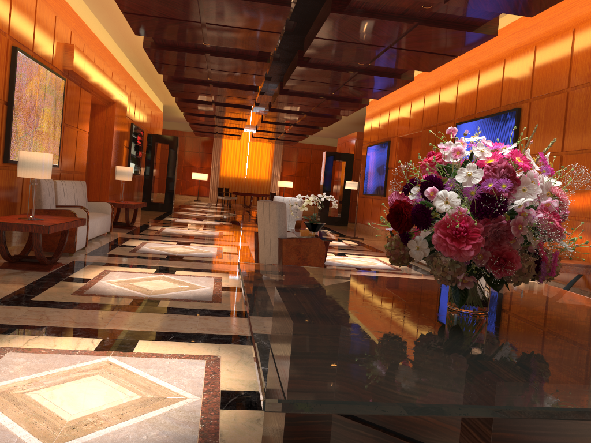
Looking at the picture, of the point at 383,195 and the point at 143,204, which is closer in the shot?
the point at 143,204

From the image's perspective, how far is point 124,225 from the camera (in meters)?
10.6

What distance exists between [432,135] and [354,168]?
9017 millimetres

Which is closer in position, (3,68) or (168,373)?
(168,373)

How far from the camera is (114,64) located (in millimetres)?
12005

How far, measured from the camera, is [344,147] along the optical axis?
21.2 meters

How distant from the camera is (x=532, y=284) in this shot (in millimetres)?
2611

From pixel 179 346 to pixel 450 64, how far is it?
846 centimetres

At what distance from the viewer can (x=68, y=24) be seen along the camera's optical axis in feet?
27.9

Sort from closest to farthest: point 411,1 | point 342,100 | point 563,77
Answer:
point 411,1 < point 563,77 < point 342,100

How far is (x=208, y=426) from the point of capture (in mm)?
2349

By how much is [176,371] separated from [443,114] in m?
8.43

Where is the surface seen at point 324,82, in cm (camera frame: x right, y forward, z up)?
(58, 1024, 237)

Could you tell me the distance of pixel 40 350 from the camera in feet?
10.3

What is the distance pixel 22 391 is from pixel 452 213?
7.42 feet

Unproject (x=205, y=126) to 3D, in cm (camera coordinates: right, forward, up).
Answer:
(-359, 2033, 296)

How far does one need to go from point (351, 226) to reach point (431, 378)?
55.2ft

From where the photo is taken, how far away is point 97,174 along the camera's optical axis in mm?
11711

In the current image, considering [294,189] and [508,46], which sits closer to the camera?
[508,46]

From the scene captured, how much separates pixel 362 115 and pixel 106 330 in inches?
674

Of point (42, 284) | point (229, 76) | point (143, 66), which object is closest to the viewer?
point (42, 284)

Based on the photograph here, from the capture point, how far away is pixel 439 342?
137 centimetres

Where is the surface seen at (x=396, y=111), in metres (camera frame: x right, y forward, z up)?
(2.56, 12.99, 2.29)
